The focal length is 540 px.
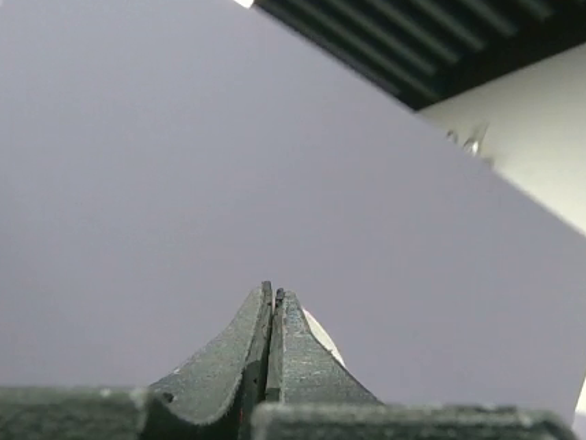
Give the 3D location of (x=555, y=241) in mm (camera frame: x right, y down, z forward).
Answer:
(502, 42, 1015)

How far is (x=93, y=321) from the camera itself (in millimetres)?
783

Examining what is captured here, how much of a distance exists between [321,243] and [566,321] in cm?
53.2

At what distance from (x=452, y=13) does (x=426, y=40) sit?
32.4 cm

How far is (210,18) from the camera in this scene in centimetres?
84.0

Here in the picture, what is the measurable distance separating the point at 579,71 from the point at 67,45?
2.981 metres

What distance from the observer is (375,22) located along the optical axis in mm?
4247

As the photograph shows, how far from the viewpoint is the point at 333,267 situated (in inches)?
34.75

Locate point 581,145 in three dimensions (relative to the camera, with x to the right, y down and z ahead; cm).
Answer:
(143.9, -36.9, 265.7)

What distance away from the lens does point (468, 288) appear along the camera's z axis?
955 millimetres

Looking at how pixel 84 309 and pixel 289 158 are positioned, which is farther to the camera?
pixel 289 158

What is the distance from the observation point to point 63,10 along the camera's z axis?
0.787m

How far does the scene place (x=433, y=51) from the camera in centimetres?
428.8

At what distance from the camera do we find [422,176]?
3.051 ft

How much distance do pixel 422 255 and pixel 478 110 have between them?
9.919 feet

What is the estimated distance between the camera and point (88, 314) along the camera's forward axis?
0.781 meters

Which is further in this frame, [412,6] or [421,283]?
[412,6]

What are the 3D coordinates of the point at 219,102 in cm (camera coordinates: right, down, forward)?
(-11.4, -18.2, 84.0)

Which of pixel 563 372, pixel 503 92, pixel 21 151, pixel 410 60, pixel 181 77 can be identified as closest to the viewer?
pixel 21 151

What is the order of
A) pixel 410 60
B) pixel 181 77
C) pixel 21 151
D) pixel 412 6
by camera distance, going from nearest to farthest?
1. pixel 21 151
2. pixel 181 77
3. pixel 412 6
4. pixel 410 60

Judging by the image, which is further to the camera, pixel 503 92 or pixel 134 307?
pixel 503 92

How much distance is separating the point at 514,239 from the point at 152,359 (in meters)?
0.671

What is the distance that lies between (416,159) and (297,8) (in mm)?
3645
